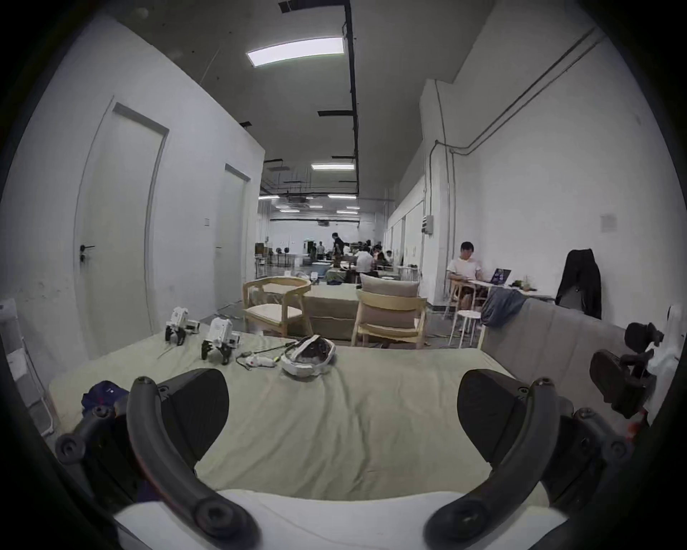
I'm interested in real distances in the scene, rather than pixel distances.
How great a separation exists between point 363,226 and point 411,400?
7.530 meters

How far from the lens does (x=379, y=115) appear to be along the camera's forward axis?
480.0cm

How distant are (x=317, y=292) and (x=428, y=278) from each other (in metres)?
2.545

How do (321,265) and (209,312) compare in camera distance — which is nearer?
(209,312)

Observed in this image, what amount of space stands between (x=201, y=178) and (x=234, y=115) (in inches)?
183.96

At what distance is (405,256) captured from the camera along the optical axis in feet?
19.794

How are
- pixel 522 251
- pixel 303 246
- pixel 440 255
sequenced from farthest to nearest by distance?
pixel 303 246 > pixel 440 255 > pixel 522 251

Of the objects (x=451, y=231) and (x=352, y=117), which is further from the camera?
(x=352, y=117)

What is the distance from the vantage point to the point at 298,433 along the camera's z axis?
1.483ft

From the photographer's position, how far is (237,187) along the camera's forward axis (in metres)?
2.949

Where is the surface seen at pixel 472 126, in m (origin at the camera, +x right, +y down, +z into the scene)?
(2.499, -2.909, 2.724)

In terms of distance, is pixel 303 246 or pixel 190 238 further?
pixel 303 246

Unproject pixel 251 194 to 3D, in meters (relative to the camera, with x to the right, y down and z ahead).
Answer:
(-1.707, -1.510, 3.335)

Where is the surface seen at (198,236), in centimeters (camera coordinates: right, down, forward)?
(-186.7, -50.2, 217.0)

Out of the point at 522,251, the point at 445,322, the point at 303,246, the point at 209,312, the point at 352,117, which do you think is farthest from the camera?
the point at 303,246

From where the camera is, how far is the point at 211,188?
2.257 m

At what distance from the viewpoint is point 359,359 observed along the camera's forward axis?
94.0 centimetres

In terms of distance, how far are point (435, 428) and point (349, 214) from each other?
7665 mm

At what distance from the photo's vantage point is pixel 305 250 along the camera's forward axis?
25.599 feet

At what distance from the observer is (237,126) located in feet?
7.943

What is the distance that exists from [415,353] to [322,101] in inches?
248.06

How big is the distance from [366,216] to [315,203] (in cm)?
208.5

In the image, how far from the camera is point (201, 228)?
2.212 meters
